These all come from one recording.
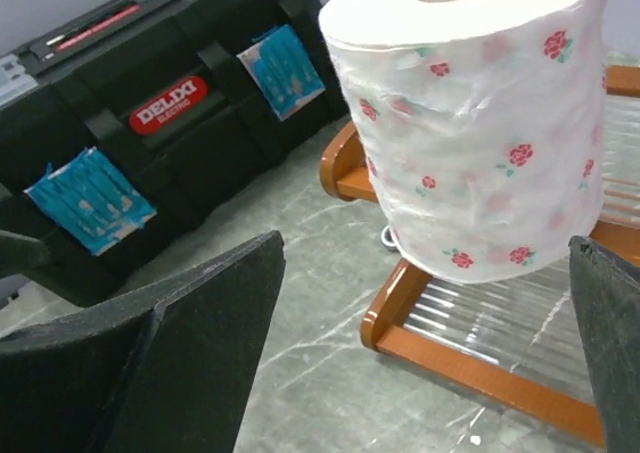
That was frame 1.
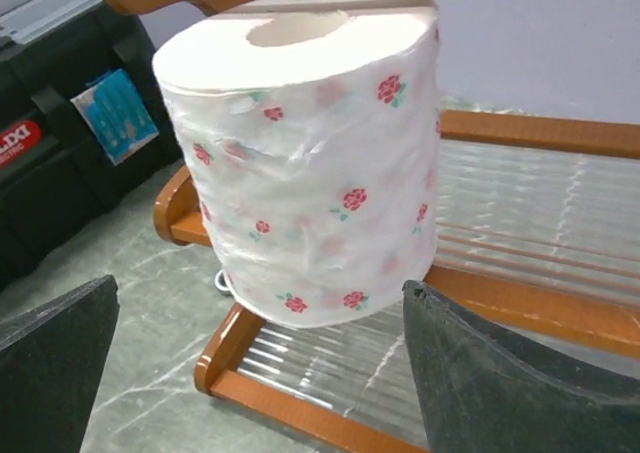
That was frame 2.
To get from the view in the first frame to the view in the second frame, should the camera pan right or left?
right

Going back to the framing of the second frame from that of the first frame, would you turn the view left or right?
right

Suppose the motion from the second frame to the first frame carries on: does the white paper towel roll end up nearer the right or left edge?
right

